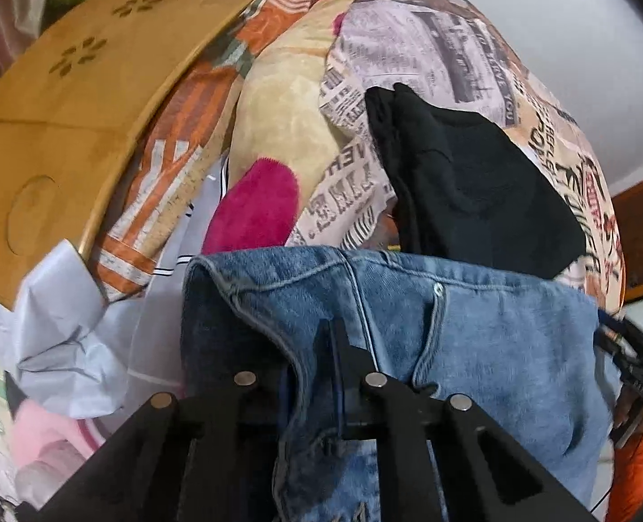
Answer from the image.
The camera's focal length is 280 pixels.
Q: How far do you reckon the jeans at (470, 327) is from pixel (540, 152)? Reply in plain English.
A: The vector from the jeans at (470, 327) to pixel (540, 152) has a length of 16.1 inches.
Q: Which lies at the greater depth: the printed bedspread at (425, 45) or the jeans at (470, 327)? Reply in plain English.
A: Seen from the camera, of the printed bedspread at (425, 45) and the jeans at (470, 327) the further one is the printed bedspread.
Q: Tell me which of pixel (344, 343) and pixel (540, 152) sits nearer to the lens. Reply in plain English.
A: Checking pixel (344, 343) against pixel (540, 152), the one with less depth is pixel (344, 343).
